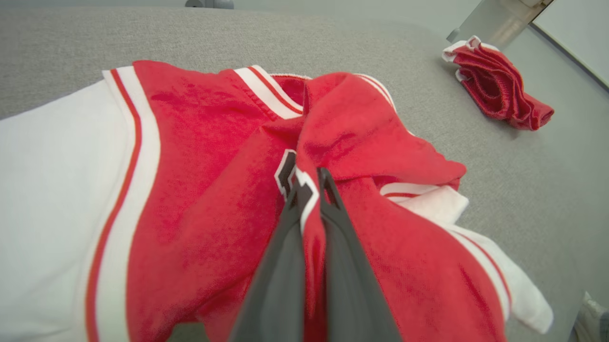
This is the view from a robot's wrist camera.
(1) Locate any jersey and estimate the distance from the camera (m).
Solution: (333,143), 0.11 m
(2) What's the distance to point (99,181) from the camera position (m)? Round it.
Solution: Around 0.11 m.
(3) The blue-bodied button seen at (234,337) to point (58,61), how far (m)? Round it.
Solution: Can't see any blue-bodied button.
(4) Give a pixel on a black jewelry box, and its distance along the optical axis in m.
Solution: Not in the image.
